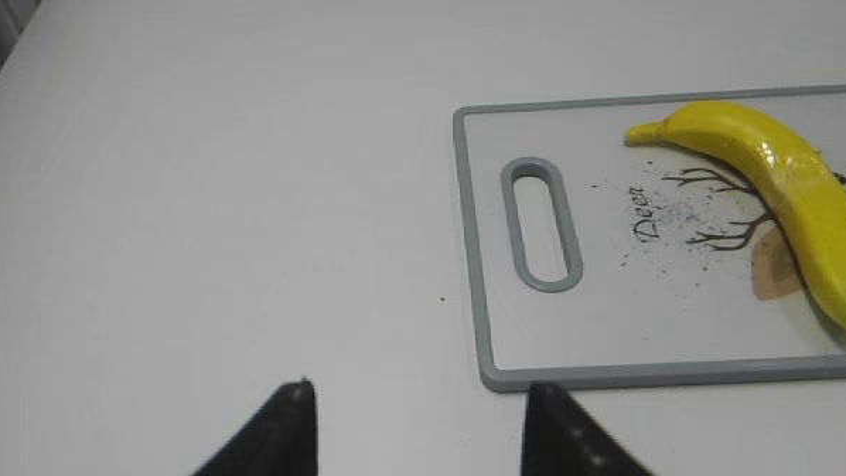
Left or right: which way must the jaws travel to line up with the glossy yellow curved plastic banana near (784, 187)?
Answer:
right
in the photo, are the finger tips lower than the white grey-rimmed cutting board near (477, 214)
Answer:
yes
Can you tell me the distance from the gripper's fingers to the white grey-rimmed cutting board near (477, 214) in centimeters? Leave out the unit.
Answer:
33.2
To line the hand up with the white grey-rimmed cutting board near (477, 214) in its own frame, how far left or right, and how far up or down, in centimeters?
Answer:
right: 4.1, down: 6.1
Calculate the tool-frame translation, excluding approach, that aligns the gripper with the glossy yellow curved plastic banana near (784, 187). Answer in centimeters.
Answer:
right: 21.8, down: 3.7
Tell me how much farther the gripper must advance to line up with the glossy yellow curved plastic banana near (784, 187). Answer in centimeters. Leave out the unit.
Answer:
29.9
